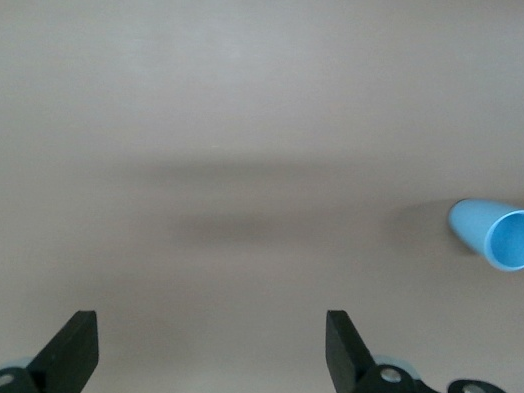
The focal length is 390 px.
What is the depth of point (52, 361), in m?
0.115
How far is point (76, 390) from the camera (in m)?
0.129
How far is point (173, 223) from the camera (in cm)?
56.4
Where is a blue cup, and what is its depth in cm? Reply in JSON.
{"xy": [506, 233], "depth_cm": 53.5}
